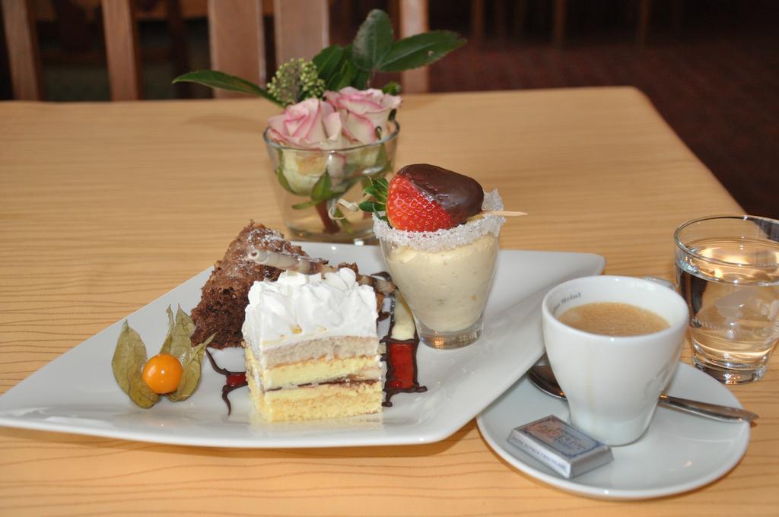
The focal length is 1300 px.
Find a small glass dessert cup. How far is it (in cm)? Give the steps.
Location: (445, 274)
Edges: (437, 347), (485, 195)
Size in pixels = √((485 − 437)² + (347 − 195)²) = 159 px
True size ≈ 9.4 cm
Depth = focal length × true size ÷ size in pixels = 1300 × 9.4 ÷ 159 = 76.9 cm
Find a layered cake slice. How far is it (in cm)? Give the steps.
Location: (313, 347)
Edges: (302, 274), (322, 417)
Size in pixels = √((322 − 302)² + (417 − 274)²) = 144 px
True size ≈ 7.9 cm
Depth = focal length × true size ÷ size in pixels = 1300 × 7.9 ÷ 144 = 71.3 cm
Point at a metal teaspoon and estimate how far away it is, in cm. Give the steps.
Location: (678, 403)
Edges: (527, 377), (756, 417)
Size in pixels = √((756 − 527)² + (417 − 377)²) = 232 px
True size ≈ 12.2 cm
Depth = focal length × true size ÷ size in pixels = 1300 × 12.2 ÷ 232 = 68.4 cm
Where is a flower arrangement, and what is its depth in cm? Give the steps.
Location: (335, 117)
Edges: (284, 210), (391, 23)
Size in pixels = √((391 − 284)² + (210 − 23)²) = 215 px
True size ≈ 14.7 cm
Depth = focal length × true size ÷ size in pixels = 1300 × 14.7 ÷ 215 = 88.9 cm
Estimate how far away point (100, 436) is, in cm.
66.8
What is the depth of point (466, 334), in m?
0.783
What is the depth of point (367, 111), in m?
0.864
